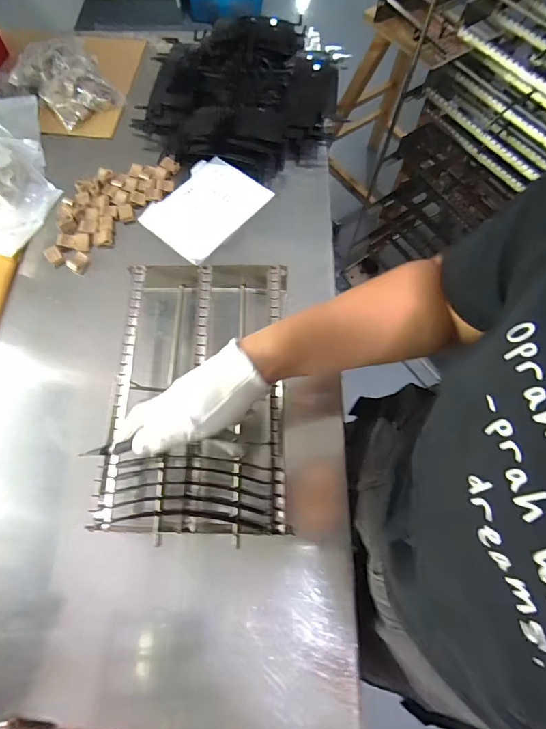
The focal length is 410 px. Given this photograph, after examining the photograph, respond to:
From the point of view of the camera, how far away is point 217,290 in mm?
559

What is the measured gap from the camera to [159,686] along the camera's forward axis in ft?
1.42

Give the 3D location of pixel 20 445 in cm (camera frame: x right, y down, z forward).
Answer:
(-31.2, 9.3, 49.7)

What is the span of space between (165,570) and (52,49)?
882 millimetres

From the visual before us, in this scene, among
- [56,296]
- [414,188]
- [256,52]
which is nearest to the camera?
[56,296]

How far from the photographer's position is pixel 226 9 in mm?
1969

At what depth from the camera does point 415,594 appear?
13.50 inches

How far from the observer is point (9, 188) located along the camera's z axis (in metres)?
0.56

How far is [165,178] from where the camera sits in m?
0.61

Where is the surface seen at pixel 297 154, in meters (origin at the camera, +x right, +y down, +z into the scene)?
(0.040, -0.363, 0.653)

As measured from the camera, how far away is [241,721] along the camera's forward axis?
1.377 ft

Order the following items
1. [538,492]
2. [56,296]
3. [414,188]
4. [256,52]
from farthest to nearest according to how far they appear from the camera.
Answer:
[414,188]
[256,52]
[56,296]
[538,492]

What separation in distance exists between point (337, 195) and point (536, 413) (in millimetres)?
1467

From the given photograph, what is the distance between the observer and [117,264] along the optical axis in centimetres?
56.8

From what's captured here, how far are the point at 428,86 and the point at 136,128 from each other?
0.59 meters

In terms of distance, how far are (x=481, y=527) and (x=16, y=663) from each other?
0.47m

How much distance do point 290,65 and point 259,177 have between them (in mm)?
233

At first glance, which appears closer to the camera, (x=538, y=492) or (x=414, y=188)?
(x=538, y=492)

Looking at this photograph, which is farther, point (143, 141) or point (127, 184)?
point (143, 141)

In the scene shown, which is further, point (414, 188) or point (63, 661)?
point (414, 188)

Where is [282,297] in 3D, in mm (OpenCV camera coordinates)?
(11, -103, 576)

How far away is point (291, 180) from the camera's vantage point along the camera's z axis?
0.64 meters

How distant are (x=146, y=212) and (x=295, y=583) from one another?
534 millimetres
